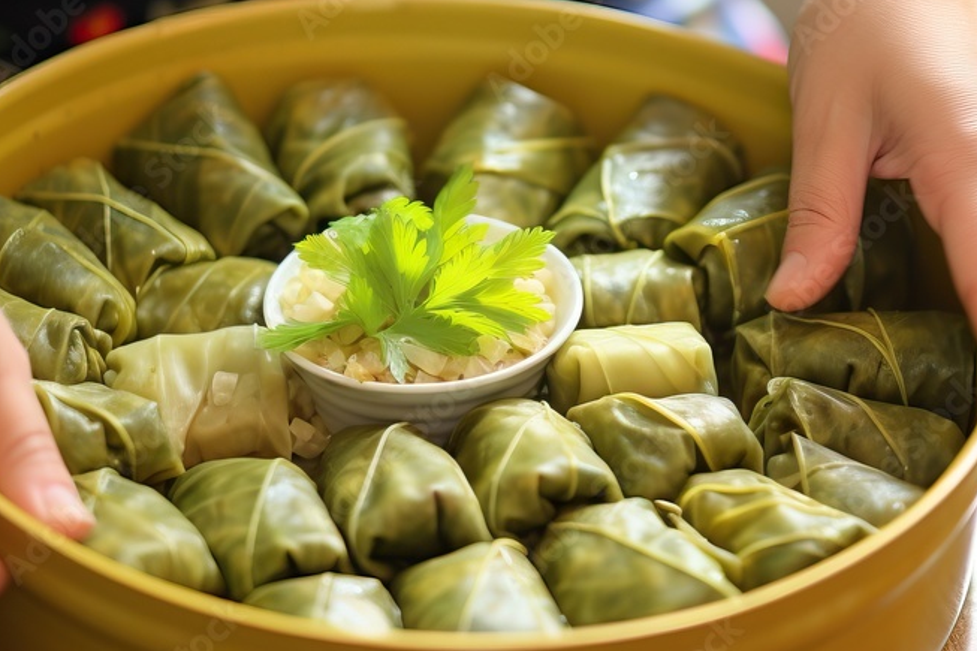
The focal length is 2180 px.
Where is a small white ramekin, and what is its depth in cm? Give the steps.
Location: (431, 395)
Opposite edges: (308, 386), (575, 326)
Apparent size = √((575 − 308)² + (386 − 326)²) = 274 px
True size ≈ 7.6 cm
Distance = focal length × true size / apparent size = 2180 × 7.6 / 274 = 60.5 cm
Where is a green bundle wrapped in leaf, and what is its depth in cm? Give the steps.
Location: (864, 358)
Opposite edges: (735, 349), (974, 367)
Apparent size = √((974 − 735)² + (367 − 349)²) = 240 px
True size ≈ 6.8 cm
Distance = focal length × true size / apparent size = 2180 × 6.8 / 240 = 61.8 cm
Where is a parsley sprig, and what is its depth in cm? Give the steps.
Location: (421, 277)
Opposite edges: (265, 334), (540, 265)
Apparent size = √((540 − 265)² + (334 − 265)²) = 284 px
True size ≈ 7.9 cm
Distance = focal length × true size / apparent size = 2180 × 7.9 / 284 = 60.6 cm
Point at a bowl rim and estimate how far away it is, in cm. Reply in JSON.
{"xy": [425, 639], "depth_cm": 48.1}
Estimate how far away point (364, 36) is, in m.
0.715
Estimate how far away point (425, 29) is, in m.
0.717
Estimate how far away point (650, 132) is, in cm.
69.2
